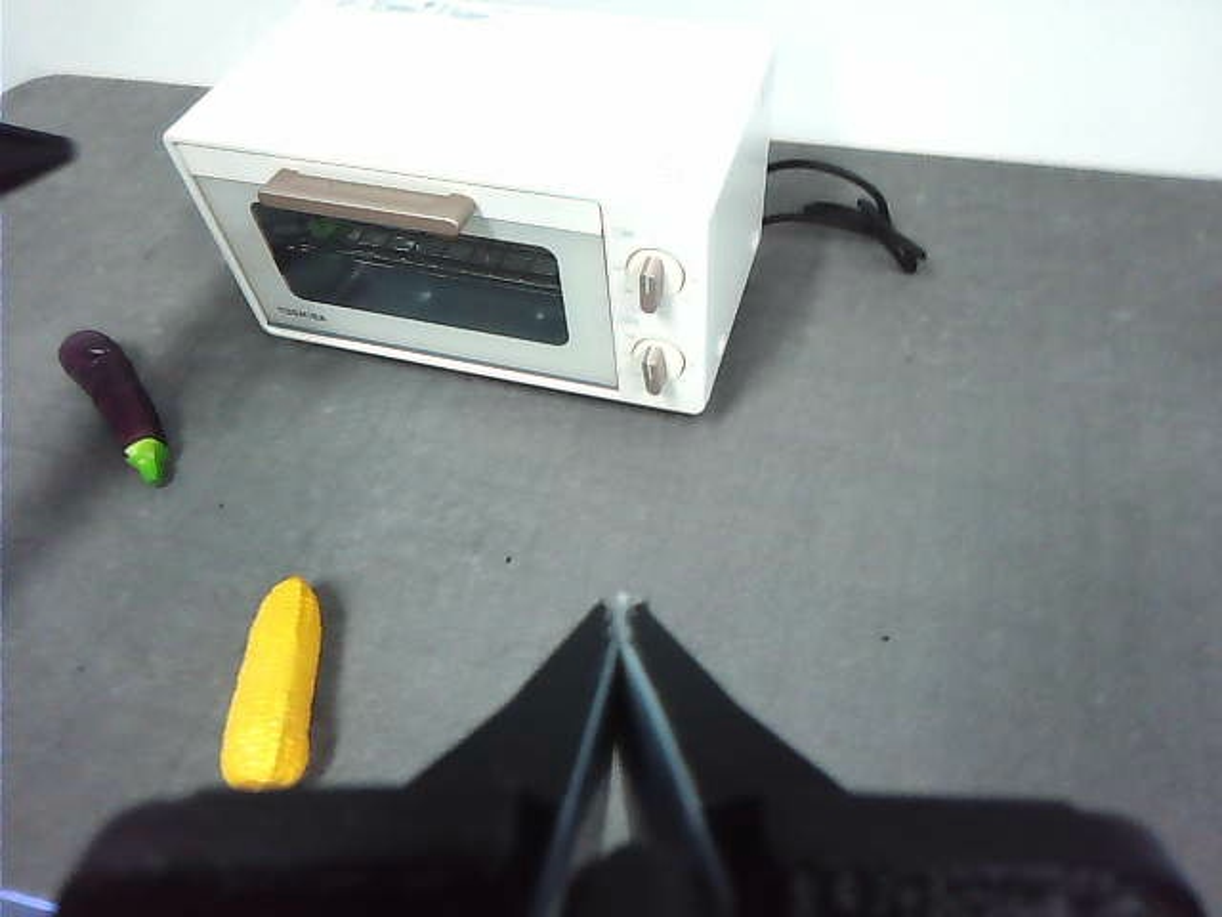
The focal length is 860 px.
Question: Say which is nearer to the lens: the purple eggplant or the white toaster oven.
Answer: the white toaster oven

